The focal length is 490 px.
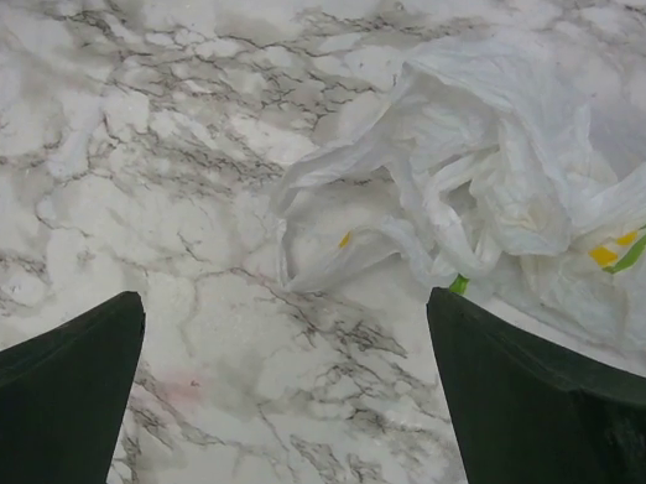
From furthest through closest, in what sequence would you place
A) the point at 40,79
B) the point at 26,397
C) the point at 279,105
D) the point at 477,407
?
1. the point at 40,79
2. the point at 279,105
3. the point at 477,407
4. the point at 26,397

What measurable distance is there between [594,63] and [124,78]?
0.331 m

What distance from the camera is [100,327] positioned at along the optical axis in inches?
4.48

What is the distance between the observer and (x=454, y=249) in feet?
0.975

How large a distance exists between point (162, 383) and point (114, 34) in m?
0.271

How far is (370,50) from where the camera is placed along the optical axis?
1.096 ft

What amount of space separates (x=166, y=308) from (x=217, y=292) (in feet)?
0.139

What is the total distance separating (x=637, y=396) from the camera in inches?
2.69

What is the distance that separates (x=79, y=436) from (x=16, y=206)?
348mm

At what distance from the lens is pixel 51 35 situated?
1.237ft

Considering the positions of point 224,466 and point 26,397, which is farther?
point 224,466

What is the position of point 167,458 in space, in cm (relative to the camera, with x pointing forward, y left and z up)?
(36.0, 11.7, -16.2)

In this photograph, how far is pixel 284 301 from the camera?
1.130 feet

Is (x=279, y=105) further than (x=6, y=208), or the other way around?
(x=6, y=208)

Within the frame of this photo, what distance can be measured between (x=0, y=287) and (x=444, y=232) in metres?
0.352

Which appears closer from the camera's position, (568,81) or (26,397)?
(26,397)

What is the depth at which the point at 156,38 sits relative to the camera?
1.185ft

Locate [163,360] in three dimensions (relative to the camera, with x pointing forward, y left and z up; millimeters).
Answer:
(360, 119, -89)

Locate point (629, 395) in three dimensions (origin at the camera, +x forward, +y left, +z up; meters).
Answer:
(0.069, -0.043, -0.021)

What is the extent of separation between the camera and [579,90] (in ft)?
1.022

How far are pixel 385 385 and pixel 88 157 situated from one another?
0.281 meters

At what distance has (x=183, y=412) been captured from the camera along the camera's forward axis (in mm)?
358

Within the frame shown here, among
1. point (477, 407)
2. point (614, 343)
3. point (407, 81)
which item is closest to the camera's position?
point (477, 407)
